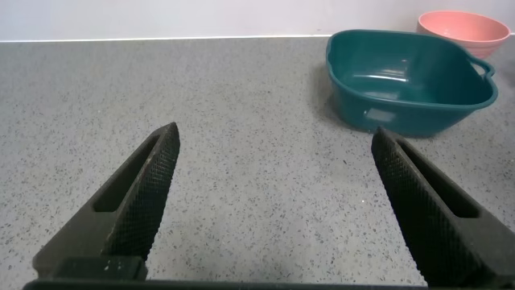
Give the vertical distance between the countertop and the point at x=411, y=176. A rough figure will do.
approx. 19 cm
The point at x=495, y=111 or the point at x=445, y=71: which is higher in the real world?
the point at x=445, y=71
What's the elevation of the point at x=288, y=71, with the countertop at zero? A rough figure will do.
approx. 0 cm
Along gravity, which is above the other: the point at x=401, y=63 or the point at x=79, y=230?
the point at x=79, y=230
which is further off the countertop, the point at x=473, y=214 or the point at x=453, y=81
the point at x=473, y=214
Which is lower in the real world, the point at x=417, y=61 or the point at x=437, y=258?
the point at x=417, y=61
